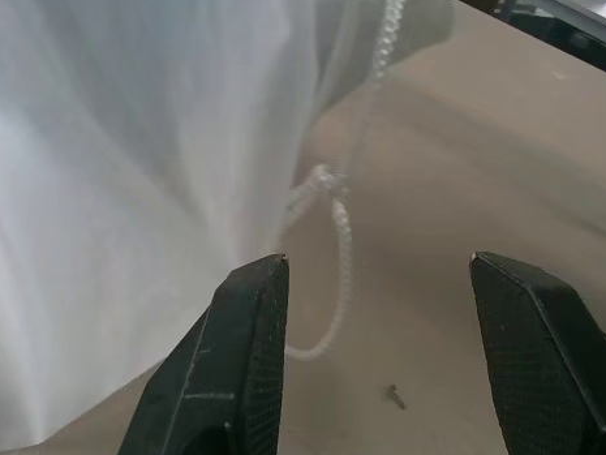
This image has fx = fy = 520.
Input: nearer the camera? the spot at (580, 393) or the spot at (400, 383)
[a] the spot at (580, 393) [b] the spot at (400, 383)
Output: a
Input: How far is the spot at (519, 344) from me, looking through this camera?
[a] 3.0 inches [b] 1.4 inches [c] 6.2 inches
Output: a
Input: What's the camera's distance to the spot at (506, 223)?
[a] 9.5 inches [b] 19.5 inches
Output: a
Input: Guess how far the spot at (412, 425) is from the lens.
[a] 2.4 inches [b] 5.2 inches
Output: b
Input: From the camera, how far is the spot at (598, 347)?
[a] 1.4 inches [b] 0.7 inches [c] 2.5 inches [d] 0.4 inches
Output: c
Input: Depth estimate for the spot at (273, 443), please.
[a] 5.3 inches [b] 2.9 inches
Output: b
